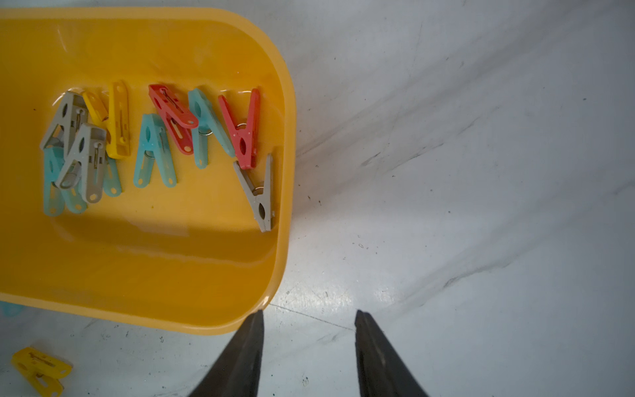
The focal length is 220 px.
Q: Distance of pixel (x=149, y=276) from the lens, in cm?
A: 17.1
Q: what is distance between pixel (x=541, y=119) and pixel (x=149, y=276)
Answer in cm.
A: 30.7
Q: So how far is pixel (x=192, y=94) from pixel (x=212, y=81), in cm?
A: 1.8
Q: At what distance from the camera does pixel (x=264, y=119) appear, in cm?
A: 17.6
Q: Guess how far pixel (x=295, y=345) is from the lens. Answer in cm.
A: 19.0
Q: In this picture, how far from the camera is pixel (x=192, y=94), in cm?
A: 17.3
